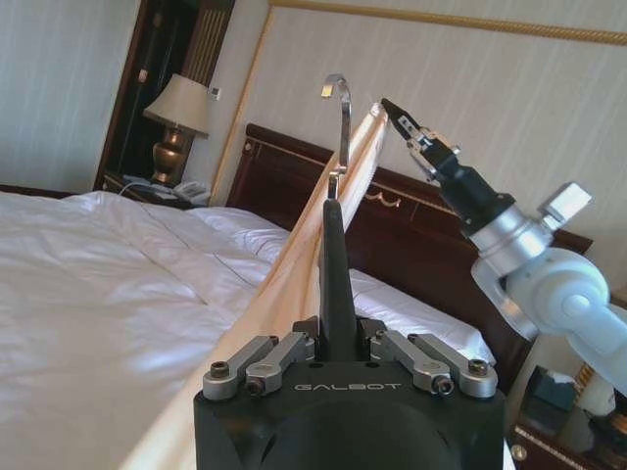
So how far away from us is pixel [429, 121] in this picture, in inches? 76.4 in
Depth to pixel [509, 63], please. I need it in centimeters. 174.8 cm
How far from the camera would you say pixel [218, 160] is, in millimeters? 2721 mm
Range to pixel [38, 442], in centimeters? 54.8 cm
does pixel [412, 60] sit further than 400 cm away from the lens Nope
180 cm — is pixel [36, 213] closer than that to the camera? Yep
